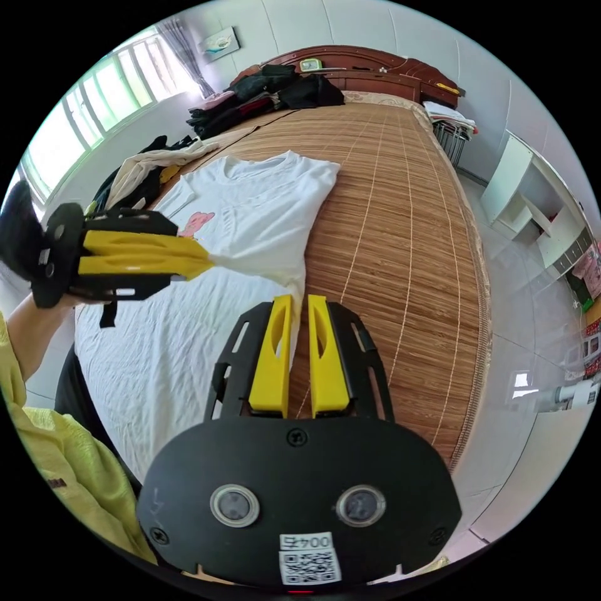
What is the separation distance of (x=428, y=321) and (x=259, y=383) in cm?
17.4

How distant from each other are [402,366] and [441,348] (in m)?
0.05

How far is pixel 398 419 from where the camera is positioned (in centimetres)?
12.5

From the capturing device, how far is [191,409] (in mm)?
147

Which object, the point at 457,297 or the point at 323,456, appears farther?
the point at 457,297

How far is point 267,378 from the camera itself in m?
0.07

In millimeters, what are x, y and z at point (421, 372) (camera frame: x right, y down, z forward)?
(114, 64, 138)

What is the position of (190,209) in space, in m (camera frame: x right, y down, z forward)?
(-0.252, -0.215, 0.308)

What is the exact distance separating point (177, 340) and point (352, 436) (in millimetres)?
227

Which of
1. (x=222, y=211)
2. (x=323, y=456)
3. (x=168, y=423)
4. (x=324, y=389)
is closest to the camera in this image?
(x=323, y=456)

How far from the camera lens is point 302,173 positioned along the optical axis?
11.06 inches

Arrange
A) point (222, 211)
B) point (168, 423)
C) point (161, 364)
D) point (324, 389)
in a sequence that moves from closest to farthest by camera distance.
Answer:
point (324, 389) < point (168, 423) < point (161, 364) < point (222, 211)

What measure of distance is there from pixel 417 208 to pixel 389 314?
19.2 centimetres

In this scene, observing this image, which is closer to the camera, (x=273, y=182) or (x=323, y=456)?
(x=323, y=456)

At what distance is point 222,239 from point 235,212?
63mm

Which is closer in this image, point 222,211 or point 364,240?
point 364,240

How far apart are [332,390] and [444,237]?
262 mm

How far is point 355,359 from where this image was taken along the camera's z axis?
76 mm

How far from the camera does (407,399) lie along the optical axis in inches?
5.15

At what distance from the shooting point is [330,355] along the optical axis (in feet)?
0.26

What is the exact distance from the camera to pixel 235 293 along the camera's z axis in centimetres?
20.2

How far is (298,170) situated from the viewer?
0.943 feet

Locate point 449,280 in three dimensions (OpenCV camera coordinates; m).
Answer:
(0.177, -0.030, 0.165)
